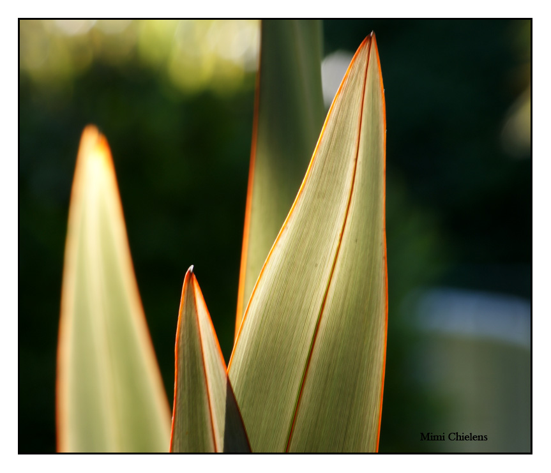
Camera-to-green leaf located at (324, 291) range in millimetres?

approximately 208 mm

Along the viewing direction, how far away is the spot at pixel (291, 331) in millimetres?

approximately 209 mm

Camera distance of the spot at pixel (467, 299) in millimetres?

approximately 234 mm

